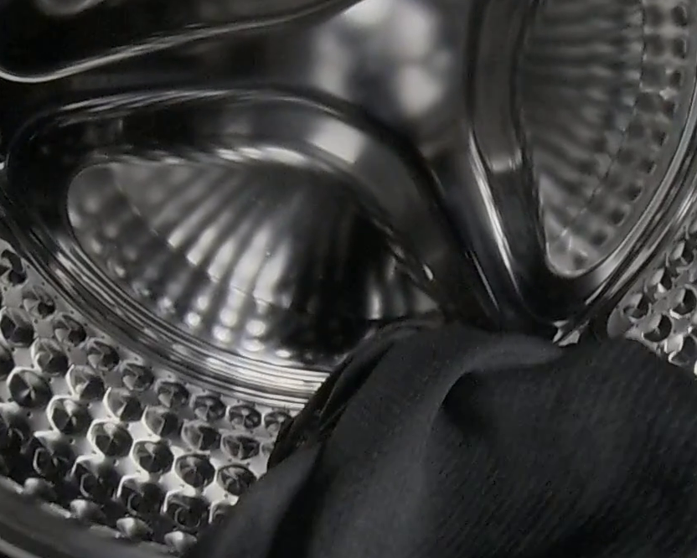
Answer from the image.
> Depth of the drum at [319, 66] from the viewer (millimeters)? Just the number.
227
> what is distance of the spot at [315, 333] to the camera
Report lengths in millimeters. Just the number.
348
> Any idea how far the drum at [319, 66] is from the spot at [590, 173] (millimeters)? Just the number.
206
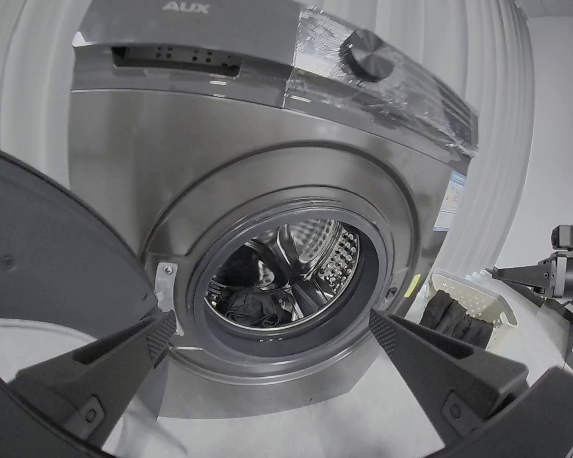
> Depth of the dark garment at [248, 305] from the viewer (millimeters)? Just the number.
482
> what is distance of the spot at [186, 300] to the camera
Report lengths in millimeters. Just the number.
242
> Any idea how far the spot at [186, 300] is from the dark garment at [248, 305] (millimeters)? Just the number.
260
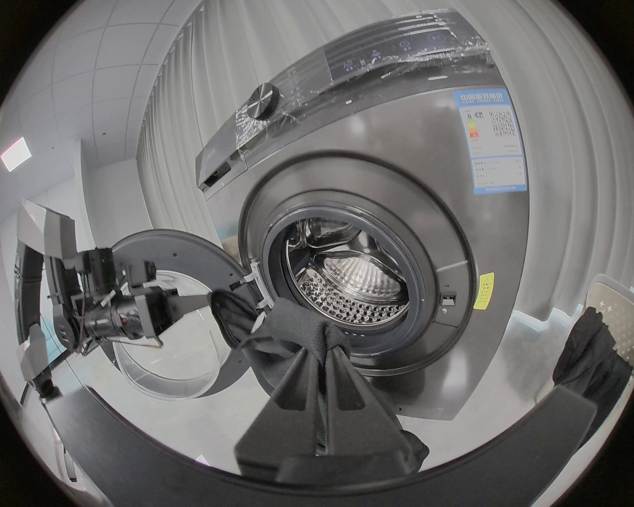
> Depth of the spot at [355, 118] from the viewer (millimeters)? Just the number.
161
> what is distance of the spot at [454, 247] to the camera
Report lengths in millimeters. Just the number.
168
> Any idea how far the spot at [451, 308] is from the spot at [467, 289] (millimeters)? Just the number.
37
